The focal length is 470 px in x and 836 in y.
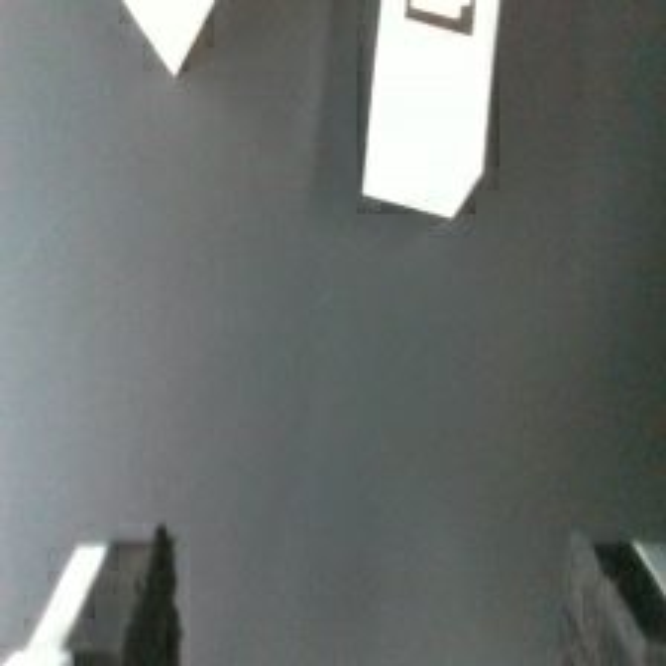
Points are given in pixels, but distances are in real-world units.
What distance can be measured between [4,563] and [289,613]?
90 mm

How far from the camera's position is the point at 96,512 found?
149mm

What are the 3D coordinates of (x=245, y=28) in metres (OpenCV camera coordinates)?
(-0.031, -0.057, 0.160)

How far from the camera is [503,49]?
160 millimetres

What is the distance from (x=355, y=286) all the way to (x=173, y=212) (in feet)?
0.20

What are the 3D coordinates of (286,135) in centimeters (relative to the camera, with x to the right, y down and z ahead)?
(-1.7, -3.6, 15.8)

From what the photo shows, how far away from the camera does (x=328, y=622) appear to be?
0.15m

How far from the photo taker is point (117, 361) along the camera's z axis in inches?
6.00

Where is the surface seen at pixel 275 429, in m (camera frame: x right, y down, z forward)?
(-0.020, 0.018, 0.151)

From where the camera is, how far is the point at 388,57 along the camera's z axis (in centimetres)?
12.7

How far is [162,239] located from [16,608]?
79mm

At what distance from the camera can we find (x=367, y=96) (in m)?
0.16

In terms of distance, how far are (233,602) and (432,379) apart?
2.93 inches

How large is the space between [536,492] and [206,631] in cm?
10.6

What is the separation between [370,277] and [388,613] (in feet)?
0.20

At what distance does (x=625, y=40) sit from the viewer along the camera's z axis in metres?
0.16

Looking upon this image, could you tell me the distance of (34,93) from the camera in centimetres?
15.9

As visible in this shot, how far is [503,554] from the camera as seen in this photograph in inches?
5.82
